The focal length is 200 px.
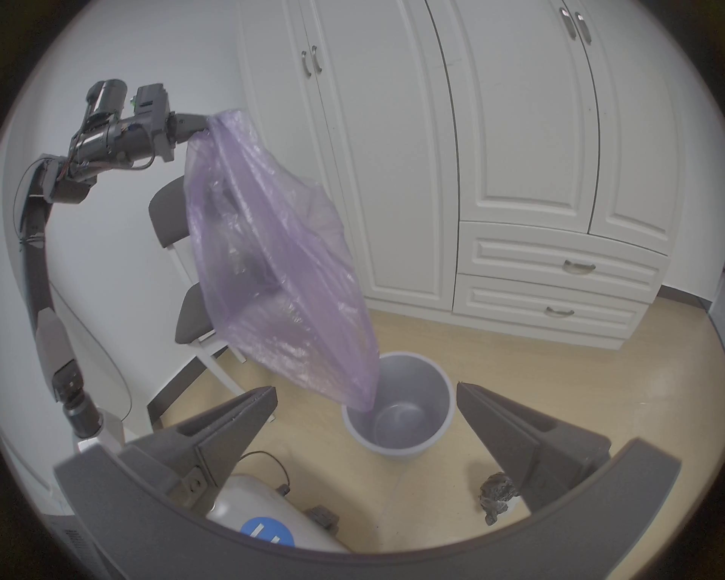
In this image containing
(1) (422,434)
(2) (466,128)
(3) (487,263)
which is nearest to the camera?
(2) (466,128)

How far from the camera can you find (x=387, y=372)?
474 mm

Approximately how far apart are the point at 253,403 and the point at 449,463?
22.93 inches

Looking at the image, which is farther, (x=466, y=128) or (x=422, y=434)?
(x=422, y=434)

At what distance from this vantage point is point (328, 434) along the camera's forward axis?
514 millimetres

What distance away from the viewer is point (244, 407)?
6.1 cm

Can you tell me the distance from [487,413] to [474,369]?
2.197ft

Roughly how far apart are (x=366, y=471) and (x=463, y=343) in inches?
21.84

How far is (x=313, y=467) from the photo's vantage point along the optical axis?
430 millimetres

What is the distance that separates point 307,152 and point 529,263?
0.851m

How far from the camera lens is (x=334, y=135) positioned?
54.7cm

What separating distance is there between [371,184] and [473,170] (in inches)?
12.56

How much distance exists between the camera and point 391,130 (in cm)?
46.7

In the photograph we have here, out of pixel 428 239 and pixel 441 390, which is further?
pixel 428 239

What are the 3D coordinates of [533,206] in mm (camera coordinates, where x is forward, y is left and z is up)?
(402, -468, 231)

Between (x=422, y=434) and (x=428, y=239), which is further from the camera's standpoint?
(x=428, y=239)

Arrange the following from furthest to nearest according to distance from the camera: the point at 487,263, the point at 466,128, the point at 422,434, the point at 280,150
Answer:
the point at 280,150 → the point at 487,263 → the point at 422,434 → the point at 466,128

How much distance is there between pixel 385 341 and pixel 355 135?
760mm

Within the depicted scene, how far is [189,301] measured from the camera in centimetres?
47.2

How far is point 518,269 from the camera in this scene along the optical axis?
0.512m

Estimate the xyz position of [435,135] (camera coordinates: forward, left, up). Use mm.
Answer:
(426, -198, 422)

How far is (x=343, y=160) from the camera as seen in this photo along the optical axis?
59.1cm

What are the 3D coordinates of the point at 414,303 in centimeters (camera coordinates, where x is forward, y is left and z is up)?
(81.4, -22.1, -5.1)
